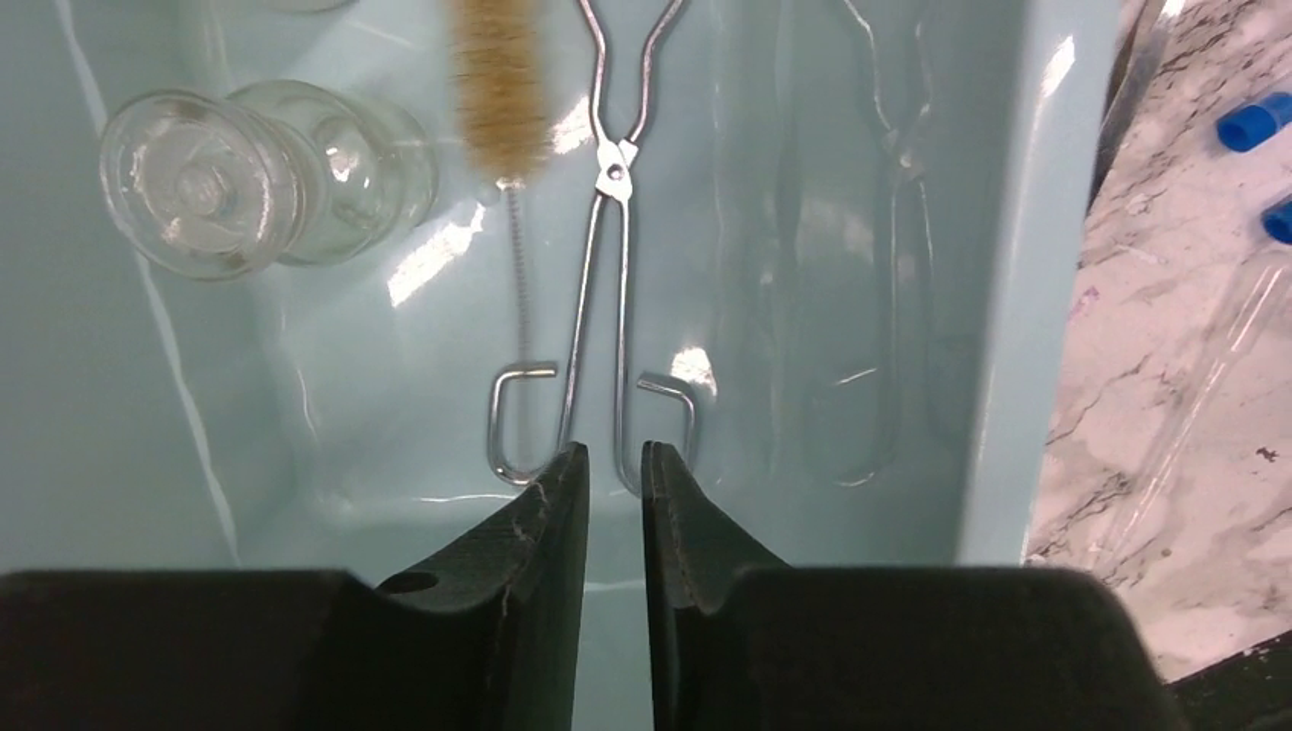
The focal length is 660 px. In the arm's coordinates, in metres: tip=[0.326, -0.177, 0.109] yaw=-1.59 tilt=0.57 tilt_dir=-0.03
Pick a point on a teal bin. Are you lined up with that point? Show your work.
Teal bin: pixel (244, 414)
Where the gripper would land: (626, 352)
Error right in the picture ≈ -0.128 m
Error up in the picture ≈ -0.016 m
Picture right, in the arm's axes = (cos(yaw), sin(yaw)) = (cos(-1.59), sin(-1.59)) = (-0.019, -1.000)
Picture up, in the arm's axes = (-sin(yaw), cos(yaw)) = (1.000, -0.019)
Move = error right · picture right + error up · picture up = -0.128 · (-0.019, -1.000) + (-0.016) · (1.000, -0.019) = (-0.014, 0.128) m
Target = tip + move = (0.326, -0.177) + (-0.014, 0.128) = (0.312, -0.049) m
Length of the move = √((-0.014)² + 0.128²) = 0.129 m
Lined up (within 0.02 m)? 0.129 ≥ 0.02, so no
